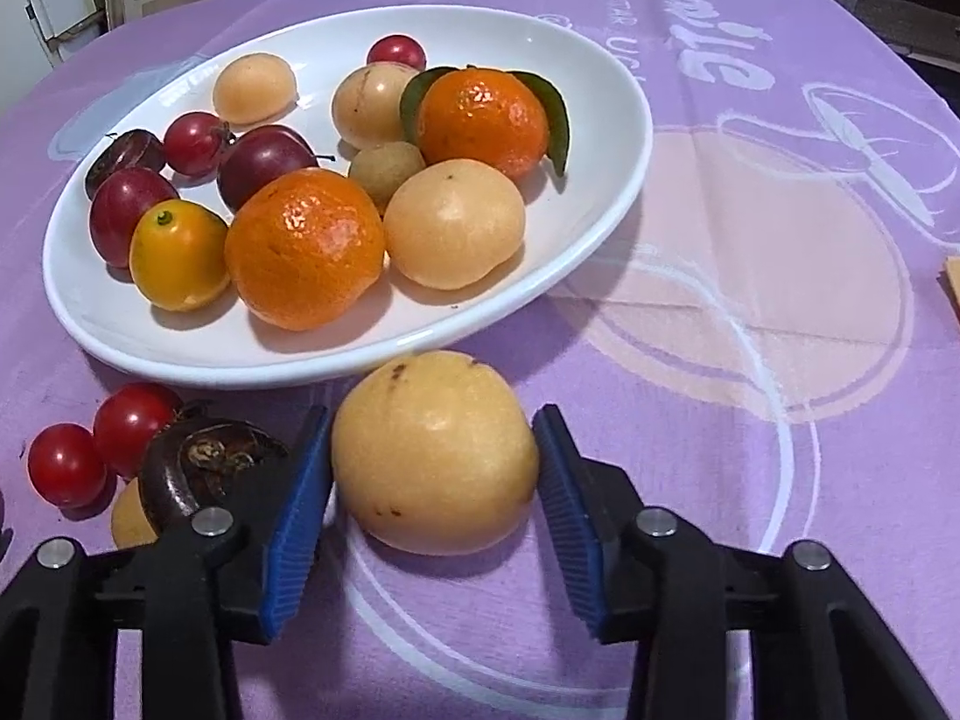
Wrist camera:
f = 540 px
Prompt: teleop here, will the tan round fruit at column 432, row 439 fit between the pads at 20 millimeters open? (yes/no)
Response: No.

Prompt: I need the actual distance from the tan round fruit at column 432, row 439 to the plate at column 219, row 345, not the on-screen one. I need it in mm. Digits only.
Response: 100

